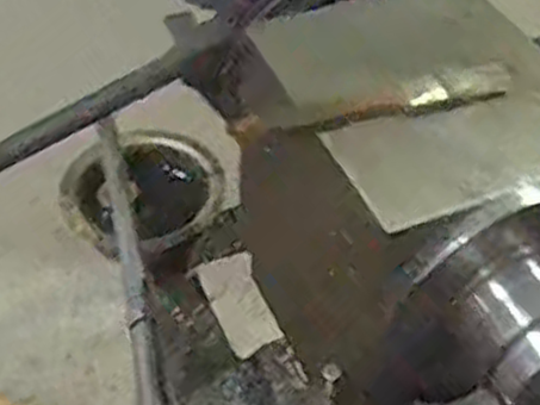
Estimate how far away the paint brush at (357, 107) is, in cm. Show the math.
Edge pixels: (227, 126), (510, 77)
Real size across the line of sight ≈ 15.3 cm
Size in pixels = √((510 − 227)² + (126 − 77)²) = 287 px
Focal length ≈ 900 px
Depth = focal length × real size / size in pixels = 900 × 15.3 / 287 = 48.0 cm
